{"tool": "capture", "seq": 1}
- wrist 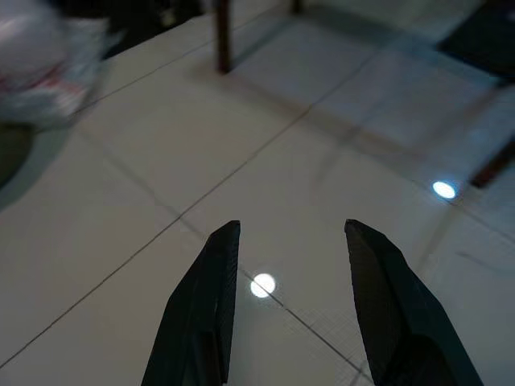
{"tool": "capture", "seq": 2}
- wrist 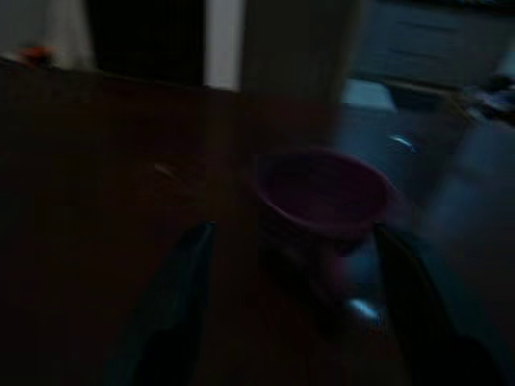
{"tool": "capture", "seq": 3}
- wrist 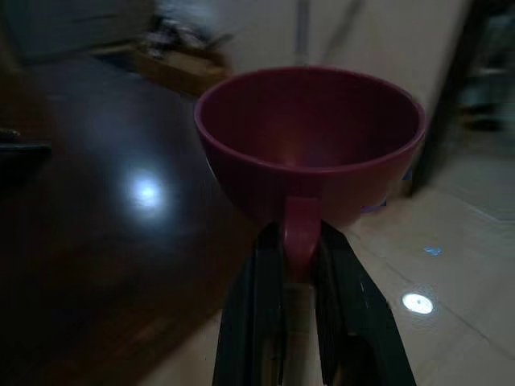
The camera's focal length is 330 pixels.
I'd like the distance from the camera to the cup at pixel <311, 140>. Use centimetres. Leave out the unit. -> 18
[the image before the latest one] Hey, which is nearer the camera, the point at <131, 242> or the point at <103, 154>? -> point at <131, 242>
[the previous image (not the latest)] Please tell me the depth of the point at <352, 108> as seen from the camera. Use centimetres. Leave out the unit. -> 50
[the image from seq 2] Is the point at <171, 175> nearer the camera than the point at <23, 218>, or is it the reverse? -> point at <23, 218>
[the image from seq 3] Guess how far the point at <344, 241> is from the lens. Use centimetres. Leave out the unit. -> 9
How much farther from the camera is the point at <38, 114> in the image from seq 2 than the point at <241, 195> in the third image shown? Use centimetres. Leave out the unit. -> 26
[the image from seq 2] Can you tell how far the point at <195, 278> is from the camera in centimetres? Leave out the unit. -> 8
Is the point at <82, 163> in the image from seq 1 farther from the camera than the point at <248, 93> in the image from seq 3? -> Yes
